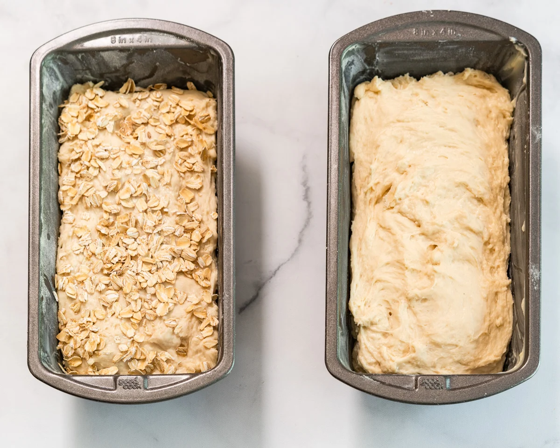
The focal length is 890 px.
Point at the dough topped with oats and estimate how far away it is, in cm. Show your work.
Pixel: (137, 232)
Edge pixels: (133, 81), (137, 373)
Size in the image = sqrt((137 - 133)^2 + (373 - 81)^2) = 292 px
True size ≈ 18.4 cm
Distance from the camera = focal length * true size / size in the image = 890 * 18.4 / 292 = 56.1 cm
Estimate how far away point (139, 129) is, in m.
0.58
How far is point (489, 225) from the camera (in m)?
0.55
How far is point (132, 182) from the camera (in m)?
0.57
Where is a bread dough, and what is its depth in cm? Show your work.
Pixel: (430, 223)
Edge pixels: (430, 371), (434, 73)
Size in the image = sqrt((434 - 430)^2 + (371 - 73)^2) = 298 px
True size ≈ 18.3 cm
Distance from the camera = focal length * true size / size in the image = 890 * 18.3 / 298 = 54.7 cm
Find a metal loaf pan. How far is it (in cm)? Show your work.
Pixel: (423, 58)
Edge pixels: (437, 402), (440, 10)
Size in the image = sqrt((440 - 437)^2 + (402 - 10)^2) = 392 px
True size ≈ 23.9 cm
Distance from the camera = focal length * true size / size in the image = 890 * 23.9 / 392 = 54.3 cm
